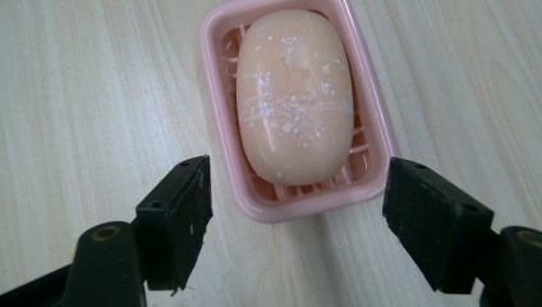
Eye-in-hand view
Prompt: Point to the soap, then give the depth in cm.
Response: (294, 96), 13 cm

